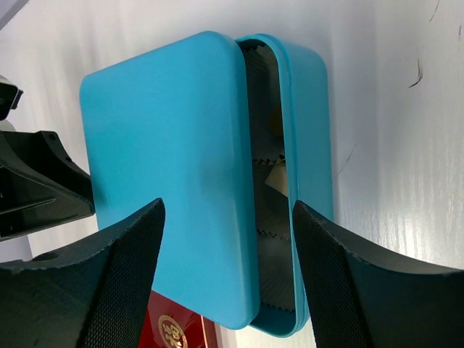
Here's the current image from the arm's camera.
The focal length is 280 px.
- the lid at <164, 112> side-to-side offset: left 4 centimetres
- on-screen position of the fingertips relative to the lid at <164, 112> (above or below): below
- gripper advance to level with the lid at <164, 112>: 7 centimetres
